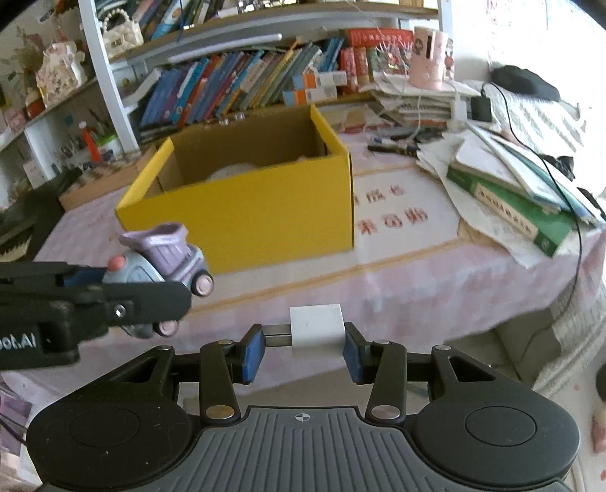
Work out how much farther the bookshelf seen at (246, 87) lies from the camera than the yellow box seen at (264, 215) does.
0.411 meters

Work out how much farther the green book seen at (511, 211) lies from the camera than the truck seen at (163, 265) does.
0.179 meters

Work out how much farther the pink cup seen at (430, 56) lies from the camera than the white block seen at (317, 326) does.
0.352 meters

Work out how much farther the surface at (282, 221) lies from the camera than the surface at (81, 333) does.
0.207 meters

